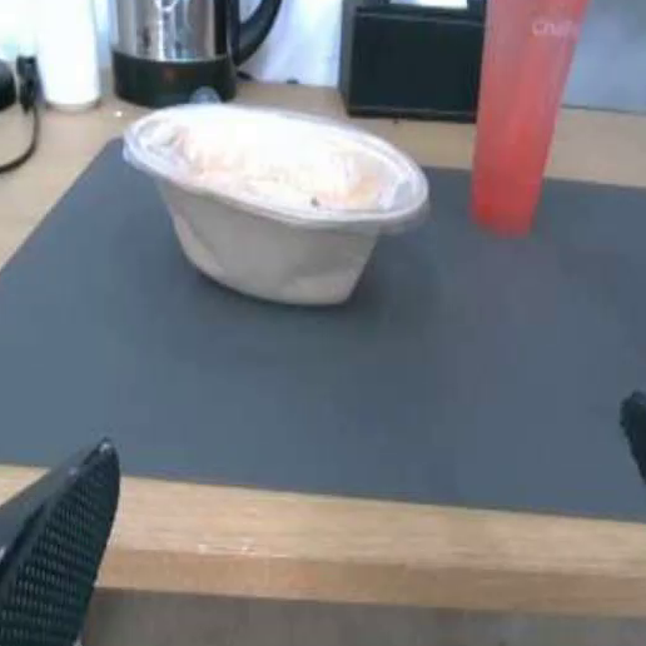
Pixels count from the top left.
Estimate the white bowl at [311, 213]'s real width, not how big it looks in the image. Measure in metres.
0.154
